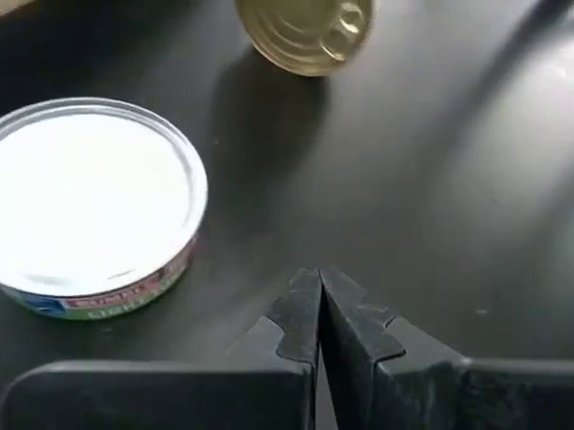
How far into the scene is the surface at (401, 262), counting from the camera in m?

0.199 m

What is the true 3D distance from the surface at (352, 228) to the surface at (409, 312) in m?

0.050 m

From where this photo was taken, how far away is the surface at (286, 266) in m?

0.181 m

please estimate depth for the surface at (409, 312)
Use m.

0.185 m

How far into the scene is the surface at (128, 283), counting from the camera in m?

0.123 m

